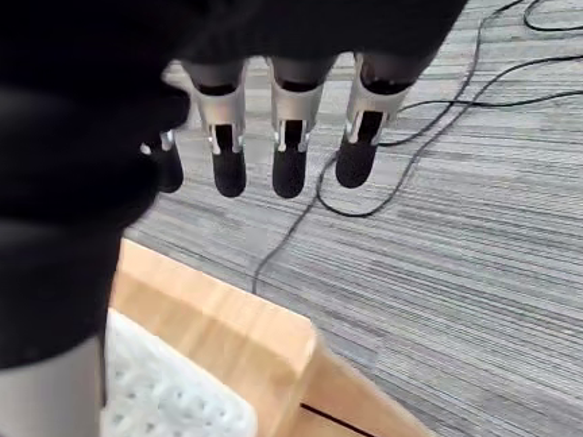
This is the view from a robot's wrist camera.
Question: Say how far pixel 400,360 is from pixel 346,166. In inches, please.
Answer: 21

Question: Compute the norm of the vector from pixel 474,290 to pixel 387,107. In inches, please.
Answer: 23

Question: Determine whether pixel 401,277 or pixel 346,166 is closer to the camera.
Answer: pixel 346,166

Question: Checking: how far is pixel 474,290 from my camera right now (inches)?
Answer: 26

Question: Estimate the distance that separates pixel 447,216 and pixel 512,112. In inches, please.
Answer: 10

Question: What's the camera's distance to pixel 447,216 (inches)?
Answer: 30

